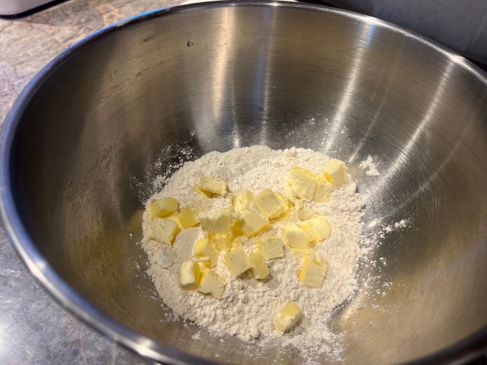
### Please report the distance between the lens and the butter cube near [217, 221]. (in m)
The camera is 0.30 meters from the butter cube near [217, 221].

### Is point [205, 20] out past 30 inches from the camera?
No

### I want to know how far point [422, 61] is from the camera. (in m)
Roughly 0.31 meters.

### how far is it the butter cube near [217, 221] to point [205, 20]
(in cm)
About 12 centimeters, straight-line.

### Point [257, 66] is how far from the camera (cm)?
Somewhere near 35 centimeters.

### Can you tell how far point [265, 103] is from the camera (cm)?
I'd say 36 centimeters.

